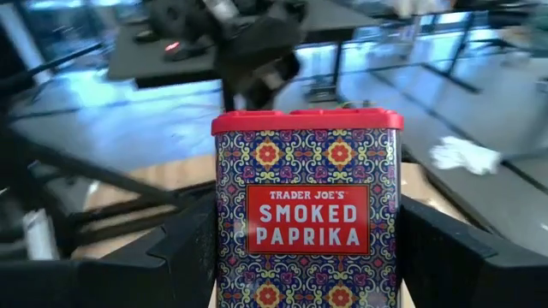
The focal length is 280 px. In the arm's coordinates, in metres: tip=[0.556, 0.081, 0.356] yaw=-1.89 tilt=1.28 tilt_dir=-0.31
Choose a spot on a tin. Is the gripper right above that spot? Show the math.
Tin: pixel (307, 205)
Spot straight below the gripper: (305, 202)
Error right in the picture ≈ -0.001 m
Error up in the picture ≈ -0.019 m
Picture right, in the arm's axes = (cos(yaw), sin(yaw)) = (cos(-1.89), sin(-1.89)) = (-0.314, -0.949)
Picture up, in the arm's axes = (-sin(yaw), cos(yaw)) = (0.949, -0.314)
Move = error right · picture right + error up · picture up = -0.001 · (-0.314, -0.949) + (-0.019) · (0.949, -0.314) = (-0.018, 0.007) m
Target = tip + move = (0.556, 0.081) + (-0.018, 0.007) = (0.538, 0.088) m
Distance to move = √((-0.018)² + 0.007²) = 0.019 m
Lined up (within 0.02 m)? 0.019 < 0.02, so yes
